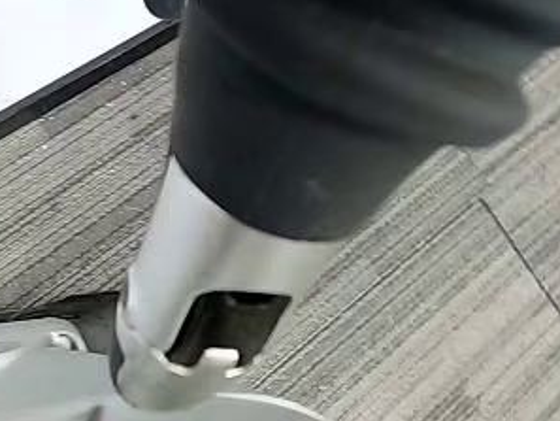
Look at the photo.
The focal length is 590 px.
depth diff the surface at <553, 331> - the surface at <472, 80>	65.3 centimeters
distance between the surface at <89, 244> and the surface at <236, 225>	50.6 centimeters
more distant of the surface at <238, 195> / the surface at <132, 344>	the surface at <132, 344>
